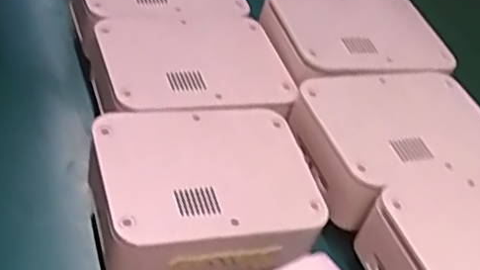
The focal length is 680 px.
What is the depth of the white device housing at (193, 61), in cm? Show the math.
Edges: (91, 72), (291, 76)
Real size ≈ 14.1 cm
Size in the image = sqrt((291 - 91)^2 + (76 - 72)^2) = 200 px
Depth = focal length * real size / size in the image = 680 * 14.1 / 200 = 47.9 cm
